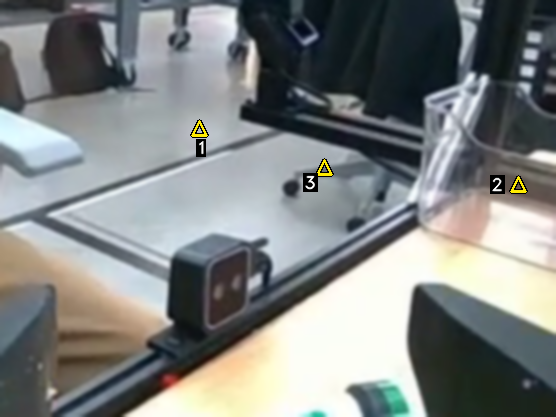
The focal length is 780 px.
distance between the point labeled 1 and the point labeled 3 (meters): 0.73
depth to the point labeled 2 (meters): 0.66
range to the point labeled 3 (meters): 3.18
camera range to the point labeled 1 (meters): 3.61
